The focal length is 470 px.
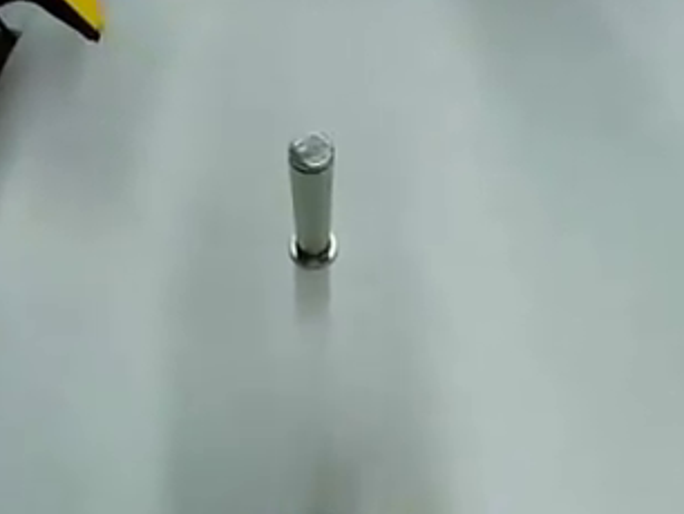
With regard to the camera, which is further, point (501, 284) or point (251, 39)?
point (251, 39)

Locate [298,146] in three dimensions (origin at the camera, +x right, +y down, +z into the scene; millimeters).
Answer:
(-11, -28, 118)

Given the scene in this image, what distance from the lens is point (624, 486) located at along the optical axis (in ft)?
0.45

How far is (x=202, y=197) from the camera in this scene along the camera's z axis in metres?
0.18

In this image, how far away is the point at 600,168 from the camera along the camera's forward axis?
7.68 inches

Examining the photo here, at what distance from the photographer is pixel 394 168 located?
0.612 feet

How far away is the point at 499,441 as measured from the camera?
0.14 meters

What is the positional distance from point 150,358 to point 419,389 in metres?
0.09

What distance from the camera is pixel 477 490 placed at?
135mm

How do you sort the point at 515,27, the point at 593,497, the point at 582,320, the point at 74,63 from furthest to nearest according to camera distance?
1. the point at 515,27
2. the point at 74,63
3. the point at 582,320
4. the point at 593,497

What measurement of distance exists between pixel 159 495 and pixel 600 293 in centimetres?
17.7

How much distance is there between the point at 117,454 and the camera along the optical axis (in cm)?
13.5

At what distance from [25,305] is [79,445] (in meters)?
0.06

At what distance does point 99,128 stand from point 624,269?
0.24m

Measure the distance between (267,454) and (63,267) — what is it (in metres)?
0.11

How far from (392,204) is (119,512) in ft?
0.48

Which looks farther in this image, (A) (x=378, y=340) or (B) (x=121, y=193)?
(B) (x=121, y=193)

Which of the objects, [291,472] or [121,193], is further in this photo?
[121,193]

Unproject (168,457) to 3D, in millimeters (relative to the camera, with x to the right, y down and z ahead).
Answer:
(-56, 63, 136)

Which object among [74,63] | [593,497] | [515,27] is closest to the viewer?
[593,497]

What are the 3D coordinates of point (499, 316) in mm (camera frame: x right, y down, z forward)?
(56, 20, 162)

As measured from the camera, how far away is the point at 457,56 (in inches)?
8.66

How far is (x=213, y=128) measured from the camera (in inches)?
7.61
